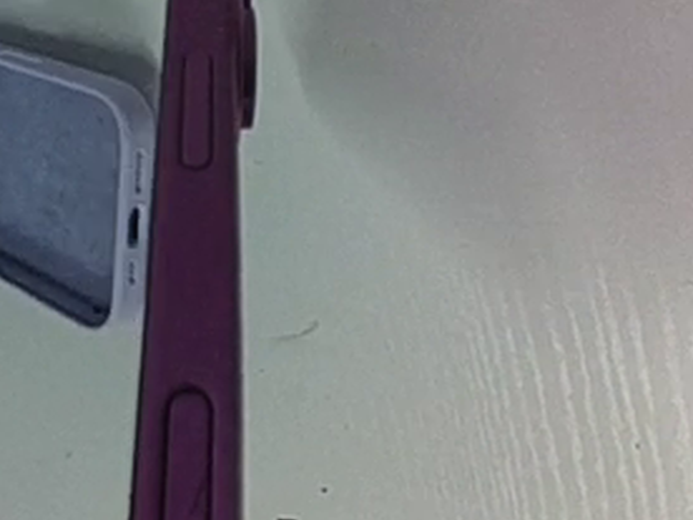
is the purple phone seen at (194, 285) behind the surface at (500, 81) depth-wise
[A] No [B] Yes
[A] No
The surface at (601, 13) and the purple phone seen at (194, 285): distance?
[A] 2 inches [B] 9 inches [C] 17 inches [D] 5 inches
[D] 5 inches
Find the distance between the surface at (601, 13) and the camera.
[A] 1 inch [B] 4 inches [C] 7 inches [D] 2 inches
[C] 7 inches
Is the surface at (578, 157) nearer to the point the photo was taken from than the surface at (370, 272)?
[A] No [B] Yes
[B] Yes
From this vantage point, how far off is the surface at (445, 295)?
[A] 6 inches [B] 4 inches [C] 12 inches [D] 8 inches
[D] 8 inches
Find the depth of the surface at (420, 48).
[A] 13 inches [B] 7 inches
[B] 7 inches
